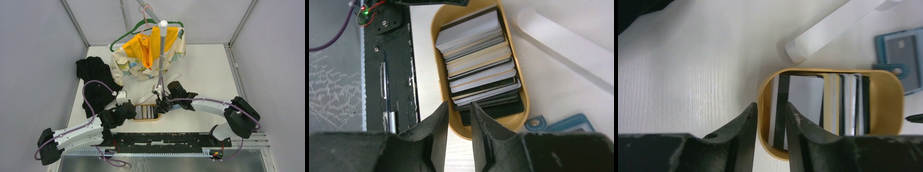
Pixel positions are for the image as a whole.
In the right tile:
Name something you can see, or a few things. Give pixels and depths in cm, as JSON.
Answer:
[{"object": "teal card holder", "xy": [902, 61], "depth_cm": 23.8}, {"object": "end cards", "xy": [781, 107], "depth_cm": 17.3}, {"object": "white strip", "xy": [834, 29], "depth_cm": 19.8}]

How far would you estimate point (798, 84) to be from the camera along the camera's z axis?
16.8cm

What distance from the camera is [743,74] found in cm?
19.4

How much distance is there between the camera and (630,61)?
0.550ft

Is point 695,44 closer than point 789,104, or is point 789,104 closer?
point 789,104

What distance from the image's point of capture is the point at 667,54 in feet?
0.575

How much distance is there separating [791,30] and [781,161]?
0.178m

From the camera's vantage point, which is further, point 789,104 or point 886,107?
point 886,107

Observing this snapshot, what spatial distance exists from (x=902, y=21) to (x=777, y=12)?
0.671 feet

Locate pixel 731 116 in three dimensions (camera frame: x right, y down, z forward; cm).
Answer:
(-5.1, 3.8, 19.4)

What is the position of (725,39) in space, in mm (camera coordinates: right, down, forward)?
(-58, -57, 188)

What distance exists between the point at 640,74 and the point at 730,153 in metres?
0.184

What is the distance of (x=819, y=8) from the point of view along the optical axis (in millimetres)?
213

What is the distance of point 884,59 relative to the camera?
234mm

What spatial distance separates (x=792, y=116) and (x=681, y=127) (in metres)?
0.146

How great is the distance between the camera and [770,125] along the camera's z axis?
17.5cm

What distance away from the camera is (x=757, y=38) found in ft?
0.643
